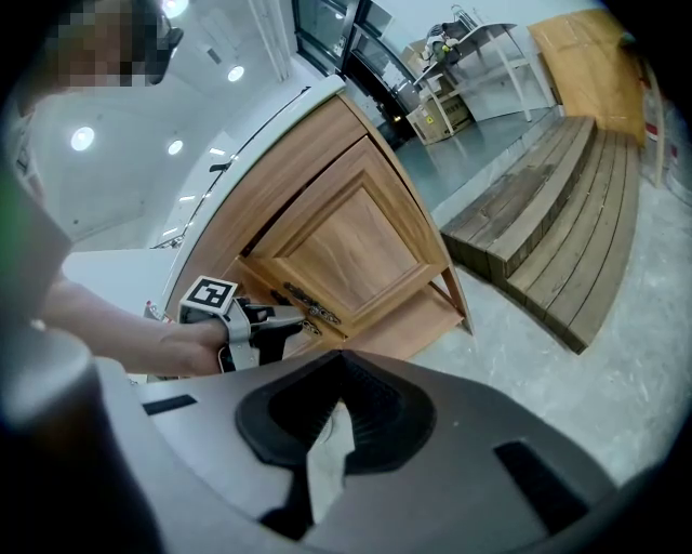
The z-distance from the camera to point (x=433, y=408) is 5 cm.
The z-distance from the camera to point (x=308, y=183) is 21 cm.
The z-distance from the camera to point (x=195, y=287) is 19 cm.
The z-distance from the camera to point (x=193, y=273) is 24 cm.
The z-distance from the camera to point (x=214, y=239) is 22 cm.
The z-distance from the camera to point (x=260, y=322) is 21 cm.
The z-distance from the camera to point (x=268, y=179) is 20 cm.
